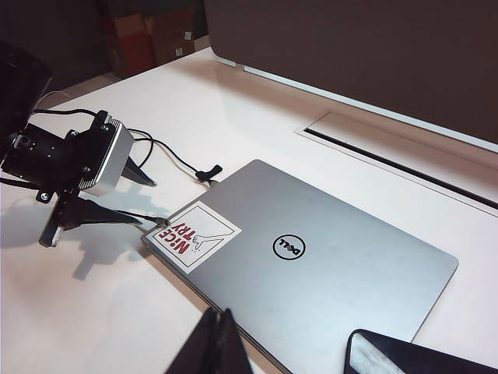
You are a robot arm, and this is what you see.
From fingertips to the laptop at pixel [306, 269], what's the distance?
About 32.9cm.

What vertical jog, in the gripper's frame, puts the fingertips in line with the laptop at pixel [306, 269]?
Down 21.6cm.

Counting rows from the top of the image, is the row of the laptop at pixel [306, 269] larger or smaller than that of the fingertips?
Smaller.

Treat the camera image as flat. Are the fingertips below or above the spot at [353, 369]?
Above.

